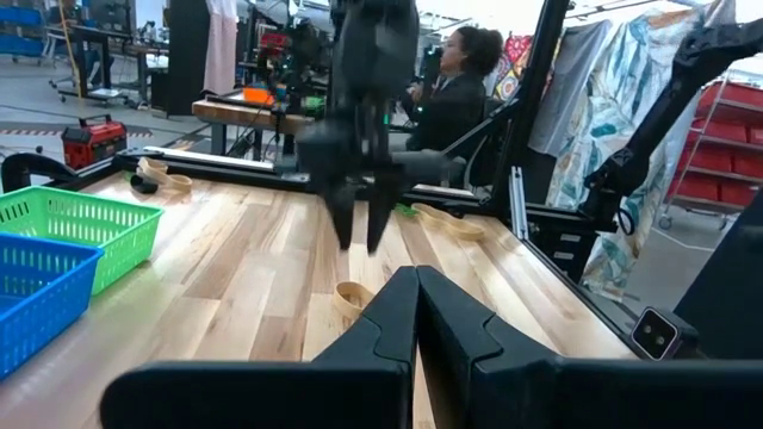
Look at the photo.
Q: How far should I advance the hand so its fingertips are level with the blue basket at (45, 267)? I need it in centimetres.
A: Approx. 19.9 centimetres.
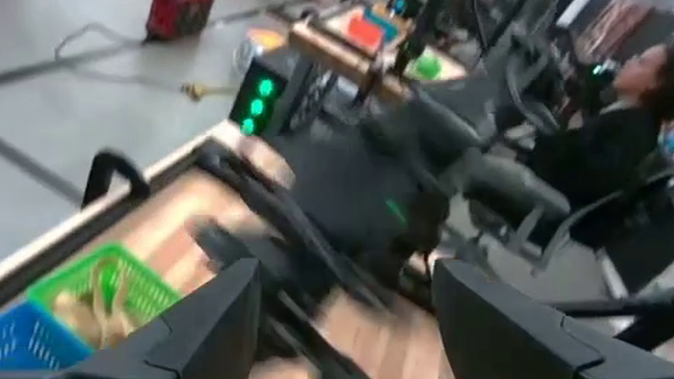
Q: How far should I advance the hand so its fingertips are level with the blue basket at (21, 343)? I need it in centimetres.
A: Approx. 26.0 centimetres.
